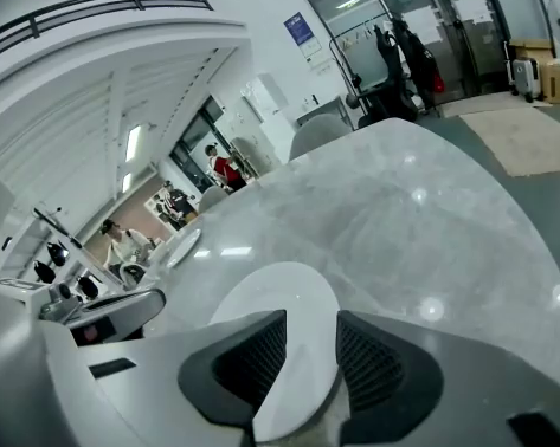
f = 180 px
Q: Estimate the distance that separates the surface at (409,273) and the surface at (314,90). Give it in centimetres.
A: 317.1 centimetres.
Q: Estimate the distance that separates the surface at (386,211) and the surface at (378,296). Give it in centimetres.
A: 9.1 centimetres.
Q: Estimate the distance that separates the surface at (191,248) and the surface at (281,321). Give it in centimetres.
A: 48.4 centimetres.
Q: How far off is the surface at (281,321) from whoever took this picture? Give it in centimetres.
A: 9.6 centimetres.
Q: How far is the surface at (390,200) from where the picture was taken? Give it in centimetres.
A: 16.6 centimetres.
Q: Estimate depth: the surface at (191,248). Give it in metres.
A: 0.505 metres.
